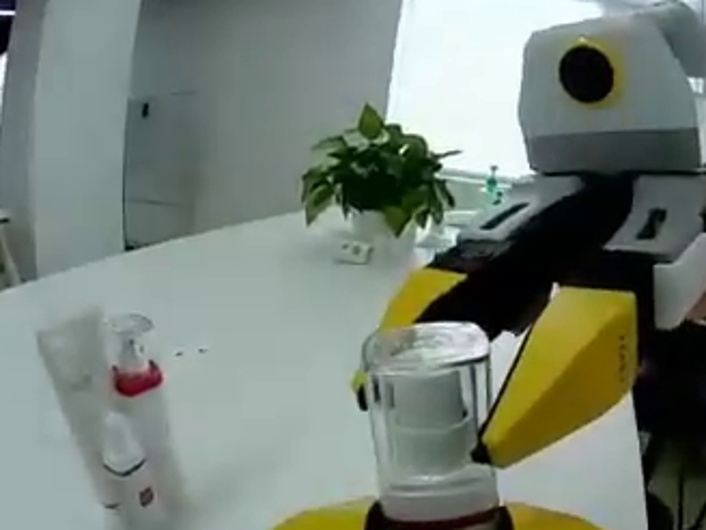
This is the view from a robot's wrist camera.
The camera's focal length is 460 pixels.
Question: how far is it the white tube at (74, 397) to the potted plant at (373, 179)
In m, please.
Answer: 0.875 m

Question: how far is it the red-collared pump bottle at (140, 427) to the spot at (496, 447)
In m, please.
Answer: 0.296 m

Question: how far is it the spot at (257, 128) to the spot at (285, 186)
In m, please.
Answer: 0.441 m

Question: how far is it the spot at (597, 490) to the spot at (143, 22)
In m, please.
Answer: 4.106 m

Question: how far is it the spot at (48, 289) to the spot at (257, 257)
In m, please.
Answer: 0.524 m

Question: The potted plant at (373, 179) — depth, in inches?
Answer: 41.6 in

